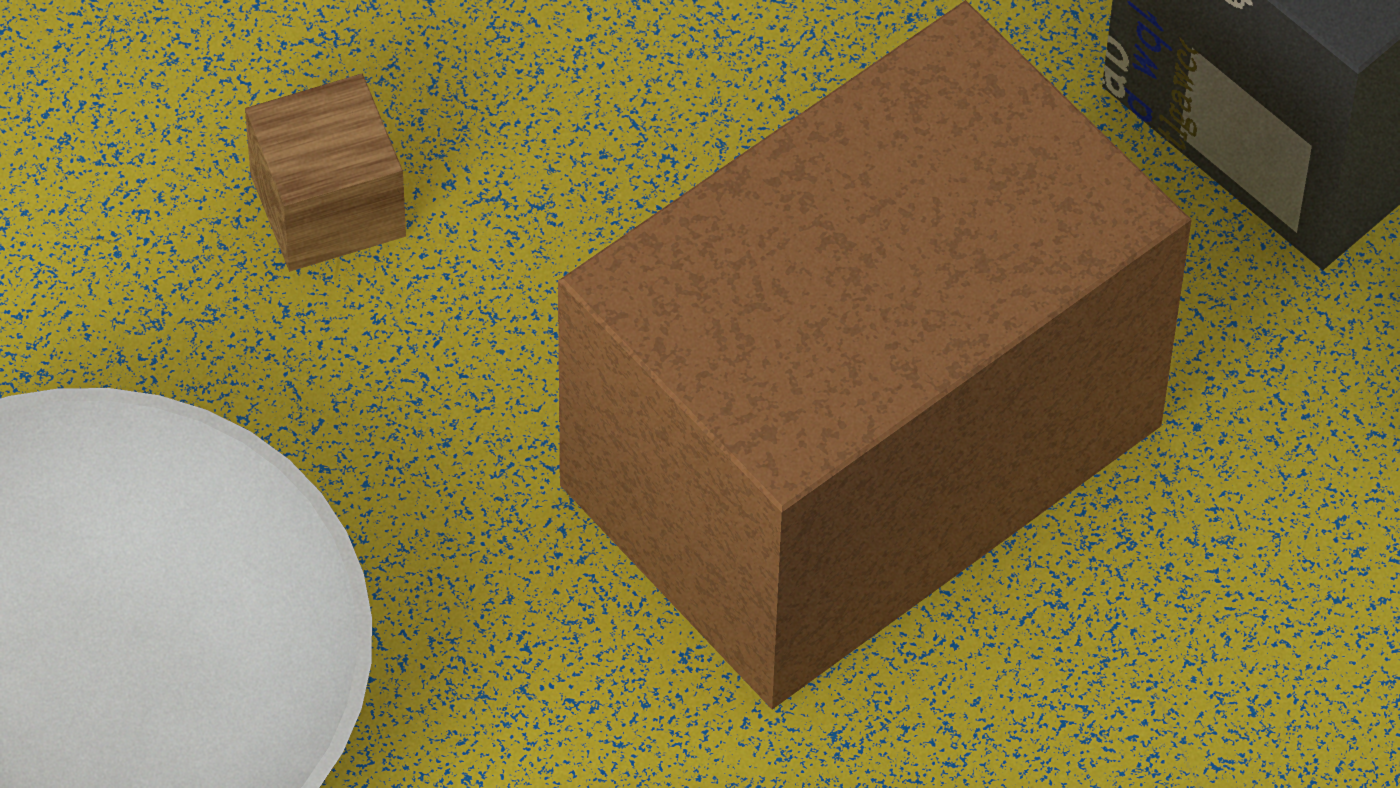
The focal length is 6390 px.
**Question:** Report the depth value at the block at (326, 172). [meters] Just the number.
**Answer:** 1.34

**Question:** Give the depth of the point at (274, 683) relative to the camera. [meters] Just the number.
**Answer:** 1.29

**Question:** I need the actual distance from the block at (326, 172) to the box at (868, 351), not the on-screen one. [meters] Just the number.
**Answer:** 0.15

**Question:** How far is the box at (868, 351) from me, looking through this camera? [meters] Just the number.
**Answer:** 1.25

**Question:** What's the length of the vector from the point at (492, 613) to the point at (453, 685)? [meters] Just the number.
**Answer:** 0.02

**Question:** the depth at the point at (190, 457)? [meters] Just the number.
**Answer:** 1.30

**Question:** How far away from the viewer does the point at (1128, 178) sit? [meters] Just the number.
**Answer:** 1.27

